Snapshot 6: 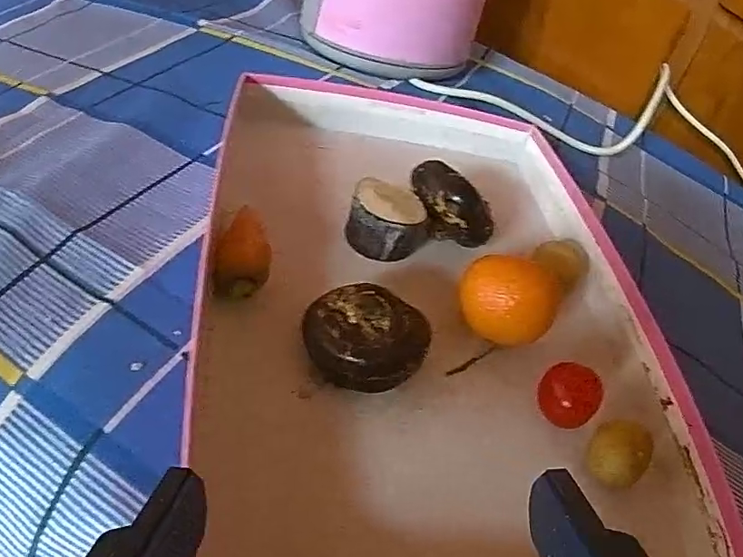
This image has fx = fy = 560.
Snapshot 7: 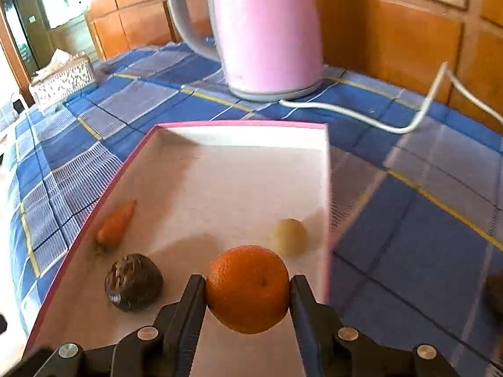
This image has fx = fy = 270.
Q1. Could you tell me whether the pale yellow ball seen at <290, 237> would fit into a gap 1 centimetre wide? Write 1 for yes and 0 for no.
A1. 0

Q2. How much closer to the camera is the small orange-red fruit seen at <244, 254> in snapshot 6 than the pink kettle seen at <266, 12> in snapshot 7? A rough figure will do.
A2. 5 centimetres.

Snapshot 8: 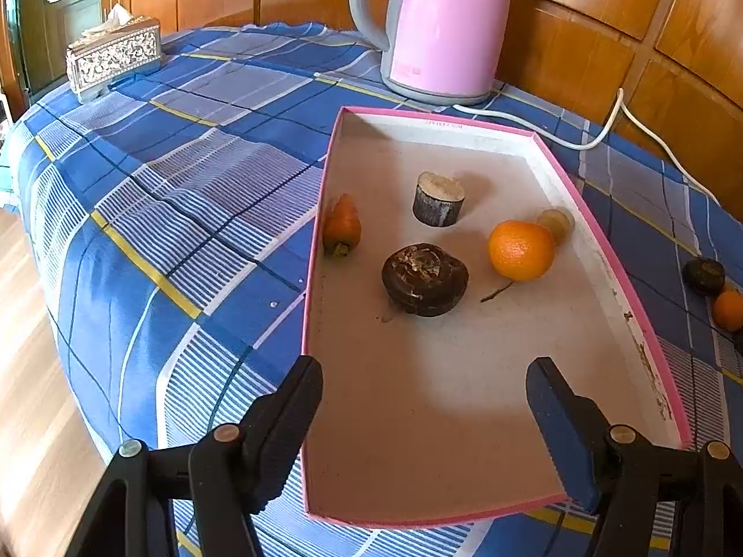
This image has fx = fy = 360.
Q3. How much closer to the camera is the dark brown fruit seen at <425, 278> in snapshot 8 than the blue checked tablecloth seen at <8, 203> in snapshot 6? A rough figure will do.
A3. 4 centimetres.

